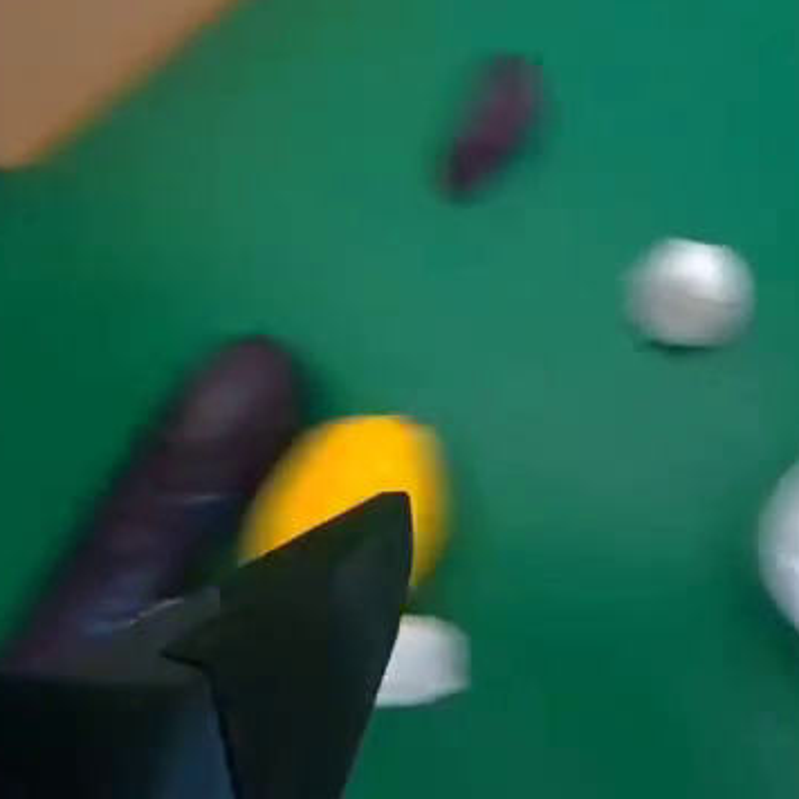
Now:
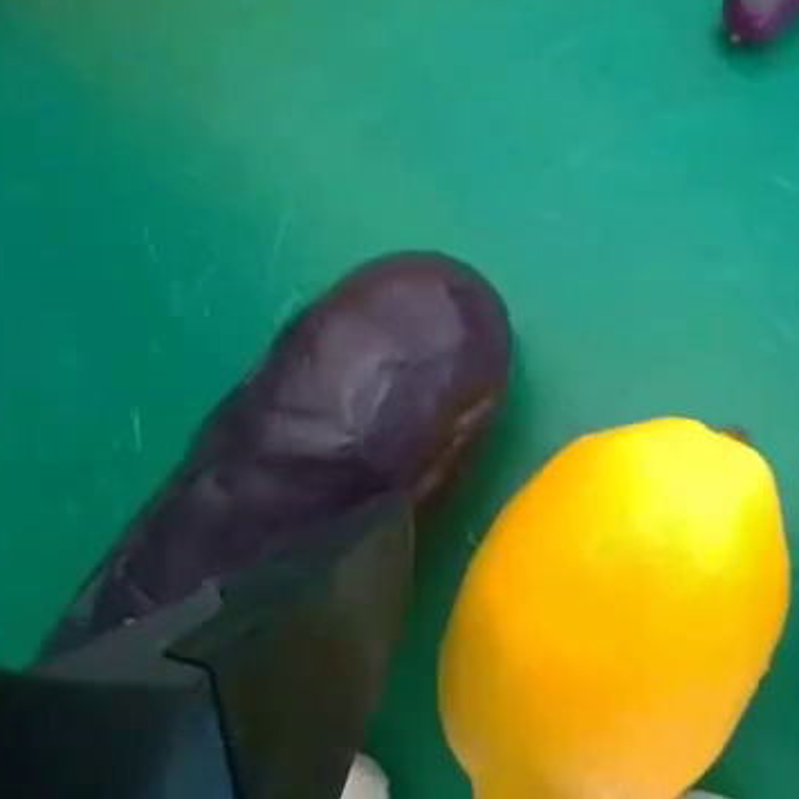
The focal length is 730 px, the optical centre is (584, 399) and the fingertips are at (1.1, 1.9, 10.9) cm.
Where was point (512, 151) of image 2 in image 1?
[326, 264]
